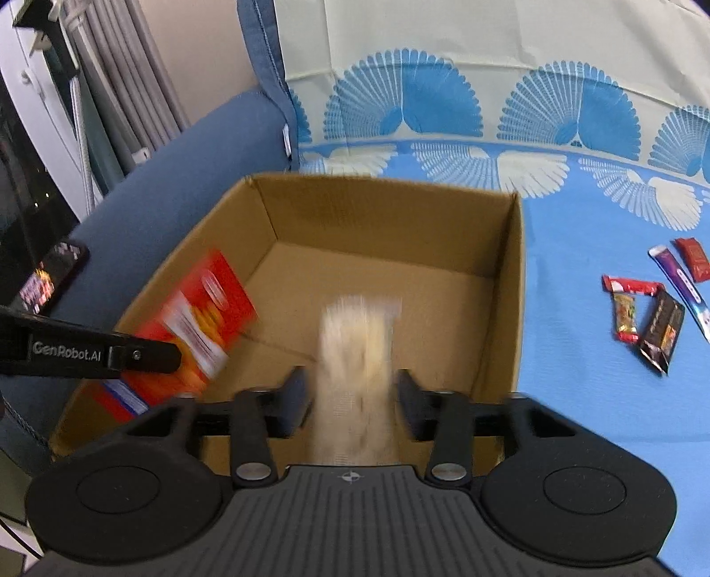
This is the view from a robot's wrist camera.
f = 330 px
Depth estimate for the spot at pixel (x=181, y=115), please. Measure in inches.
About 31.1 inches
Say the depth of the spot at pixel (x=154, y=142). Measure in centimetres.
About 72.9 centimetres
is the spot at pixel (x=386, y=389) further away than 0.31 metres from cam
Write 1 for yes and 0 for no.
0
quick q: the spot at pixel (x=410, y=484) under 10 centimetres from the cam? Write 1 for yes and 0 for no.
1
